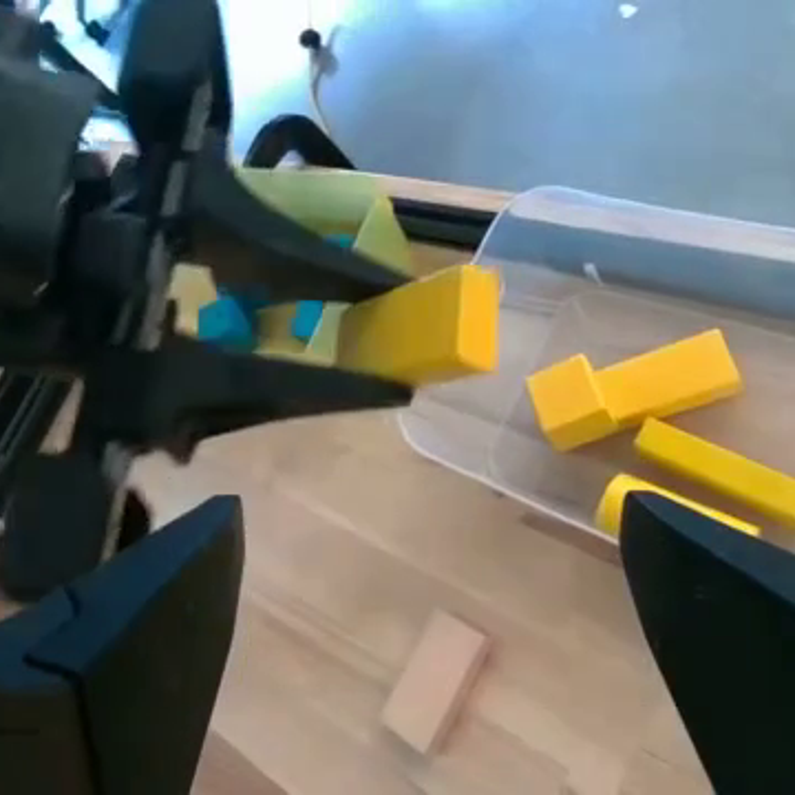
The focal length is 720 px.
tcp to the wood block at <442, 665> along the approach axis, how far 0.183m.
In the wrist view, how should the gripper be shifted to sit in line with the wood block at <442, 665>? Right 0.024m, then down 0.186m.
